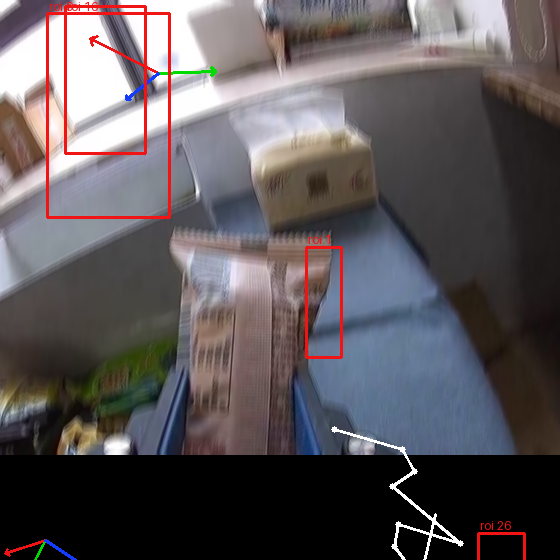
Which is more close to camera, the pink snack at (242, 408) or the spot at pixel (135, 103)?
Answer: The pink snack at (242, 408) is the nearer one.
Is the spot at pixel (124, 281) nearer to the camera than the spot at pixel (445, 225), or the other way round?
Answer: the spot at pixel (124, 281)
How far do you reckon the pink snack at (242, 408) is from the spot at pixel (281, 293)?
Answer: Straight line: 4.5 cm.
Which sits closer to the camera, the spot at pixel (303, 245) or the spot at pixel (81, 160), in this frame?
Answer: The spot at pixel (303, 245), by the look of it.
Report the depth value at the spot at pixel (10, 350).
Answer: 23.6 cm from the camera.
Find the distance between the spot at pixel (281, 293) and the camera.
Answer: Around 12.8 cm.
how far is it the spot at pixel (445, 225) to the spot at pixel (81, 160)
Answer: Roughly 63.7 cm in a straight line.
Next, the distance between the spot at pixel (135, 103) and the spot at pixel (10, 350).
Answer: Roughly 87.1 cm in a straight line.
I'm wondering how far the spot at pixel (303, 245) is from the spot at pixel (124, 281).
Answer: I get 16.7 cm.
